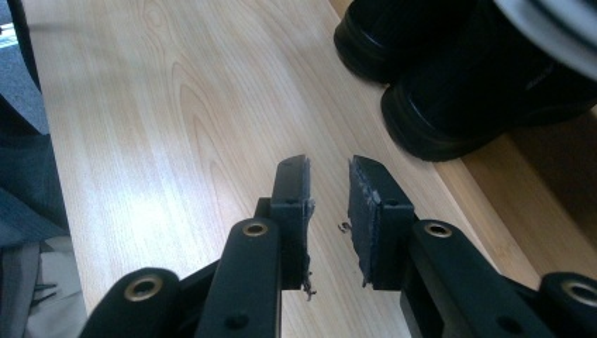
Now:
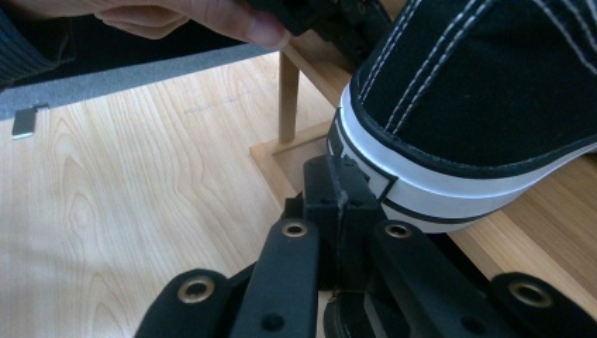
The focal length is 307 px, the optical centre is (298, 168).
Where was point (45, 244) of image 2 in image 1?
[128, 37]
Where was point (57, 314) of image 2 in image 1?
[149, 89]
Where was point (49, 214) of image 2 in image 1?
[126, 14]
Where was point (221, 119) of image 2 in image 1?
out of view
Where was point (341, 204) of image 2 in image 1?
on the gripper
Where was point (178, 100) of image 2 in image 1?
out of view
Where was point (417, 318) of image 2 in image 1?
on the gripper
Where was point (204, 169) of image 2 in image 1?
out of view
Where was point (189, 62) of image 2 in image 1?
out of view
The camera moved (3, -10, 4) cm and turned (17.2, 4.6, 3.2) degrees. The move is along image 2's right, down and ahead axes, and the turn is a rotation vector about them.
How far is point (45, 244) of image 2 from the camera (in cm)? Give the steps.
In image 1: (128, 37)
Lens distortion: small
With the camera's turn undone = (128, 37) rotated by (-17.2, -4.6, -3.2) degrees = (104, 142)
Shift in y = 142 − 244 = -102 px
Pixels from centre = 142 − 168 = -26 px
Depth = (focal length × move down − pixels from centre × move ahead) ÷ shift = (307 × (-10) − (-26) × 4) ÷ (-102) = (-3070 − (-104)) ÷ (-102) = -2966 ÷ (-102) = 29.1 cm
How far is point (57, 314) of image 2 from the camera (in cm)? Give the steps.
In image 1: (149, 89)
Lens distortion: small
With the camera's turn undone = (149, 89) rotated by (-17.2, -4.6, -3.2) degrees = (120, 191)
Shift in y = 191 − 314 = -123 px
Pixels from centre = 191 − 168 = 23 px
Depth = (focal length × move down − pixels from centre × move ahead) ÷ shift = (307 × (-10) − 23 × 4) ÷ (-123) = (-3070 − 92) ÷ (-123) = -3162 ÷ (-123) = 25.7 cm
